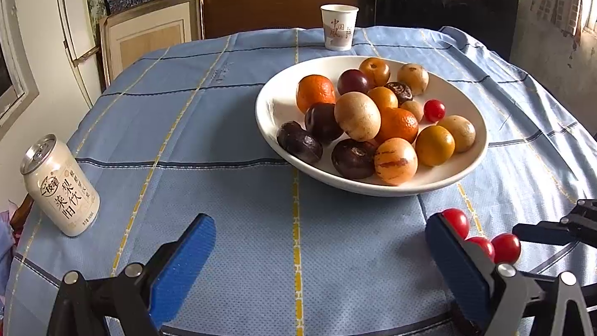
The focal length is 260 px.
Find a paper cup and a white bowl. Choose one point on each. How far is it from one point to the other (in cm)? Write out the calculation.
Paper cup: pixel (339, 26), depth ≈ 44.3 cm
White bowl: pixel (478, 158), depth ≈ 19.5 cm
Offset across the image ≈ 25.3 cm
Depth offset = 44.3 - 19.5 = 24.8 cm
Straight-line distance = √(offset across the image² + depth offset²) = √(25.3² + 24.8²) = 35.4 cm
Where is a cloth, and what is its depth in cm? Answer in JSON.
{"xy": [240, 120], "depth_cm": 29.8}
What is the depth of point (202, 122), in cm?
29.7
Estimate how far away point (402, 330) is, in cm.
12.9
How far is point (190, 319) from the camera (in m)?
0.130
